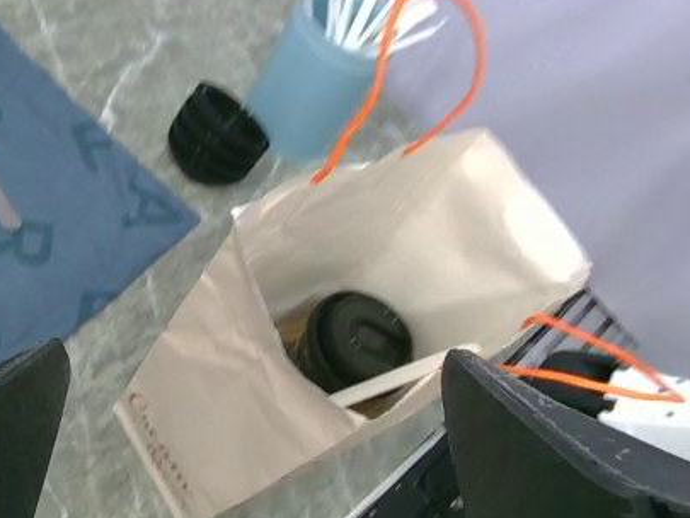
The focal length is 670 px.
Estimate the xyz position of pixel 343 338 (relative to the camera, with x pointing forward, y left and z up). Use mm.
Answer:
(491, 2, -58)

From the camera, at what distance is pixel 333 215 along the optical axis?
43.1cm

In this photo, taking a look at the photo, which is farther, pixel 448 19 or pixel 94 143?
pixel 448 19

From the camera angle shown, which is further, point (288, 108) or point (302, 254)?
point (288, 108)

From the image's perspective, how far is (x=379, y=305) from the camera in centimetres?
52.1

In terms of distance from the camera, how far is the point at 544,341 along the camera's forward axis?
78.5 cm

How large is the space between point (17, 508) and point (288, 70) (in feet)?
1.92

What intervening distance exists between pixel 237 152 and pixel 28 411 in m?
0.52

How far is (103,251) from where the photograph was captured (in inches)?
22.01

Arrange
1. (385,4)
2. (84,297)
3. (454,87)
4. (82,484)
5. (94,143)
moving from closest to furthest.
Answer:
(82,484)
(84,297)
(94,143)
(385,4)
(454,87)

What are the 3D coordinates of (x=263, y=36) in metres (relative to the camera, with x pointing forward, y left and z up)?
(0.817, 0.101, 0.271)

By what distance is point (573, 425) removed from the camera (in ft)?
0.33

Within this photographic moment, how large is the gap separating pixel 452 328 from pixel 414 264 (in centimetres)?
5.5

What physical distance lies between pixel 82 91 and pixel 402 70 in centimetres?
43.4

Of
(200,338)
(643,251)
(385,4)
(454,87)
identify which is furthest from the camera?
(454,87)

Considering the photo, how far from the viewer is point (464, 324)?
1.644 feet

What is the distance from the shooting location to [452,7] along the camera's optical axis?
82.6cm

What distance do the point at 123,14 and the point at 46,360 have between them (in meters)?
0.68

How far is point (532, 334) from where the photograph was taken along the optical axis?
2.571 feet

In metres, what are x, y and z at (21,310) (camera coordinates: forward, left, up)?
(0.497, 0.253, -0.040)

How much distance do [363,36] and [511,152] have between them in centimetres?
27.1

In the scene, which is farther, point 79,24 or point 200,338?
point 79,24

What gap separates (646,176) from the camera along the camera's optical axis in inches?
30.26
